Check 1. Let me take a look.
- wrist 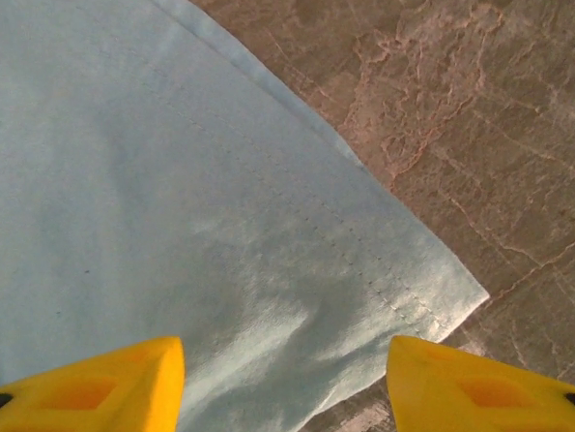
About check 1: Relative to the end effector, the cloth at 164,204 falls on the left.
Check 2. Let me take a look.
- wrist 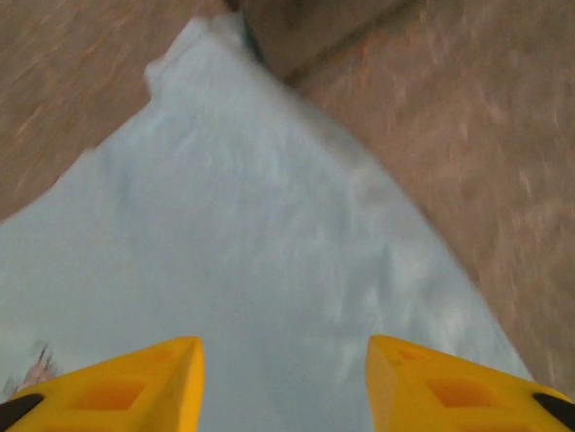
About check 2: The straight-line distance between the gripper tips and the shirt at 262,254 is 15 cm.
